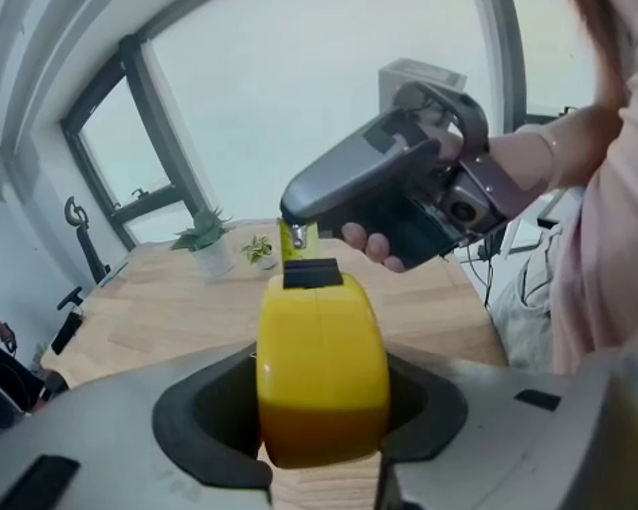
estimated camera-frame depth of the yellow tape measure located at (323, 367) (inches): 2.9
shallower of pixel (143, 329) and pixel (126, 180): pixel (143, 329)
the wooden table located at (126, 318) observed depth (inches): 17.6
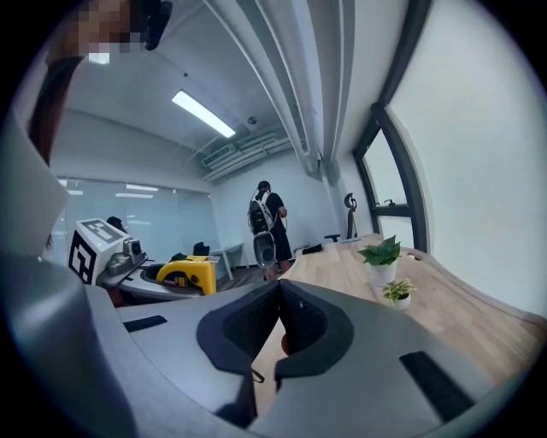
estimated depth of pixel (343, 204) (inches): 88.8
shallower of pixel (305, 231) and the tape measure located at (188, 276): tape measure located at (188, 276)
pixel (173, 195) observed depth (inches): 99.5
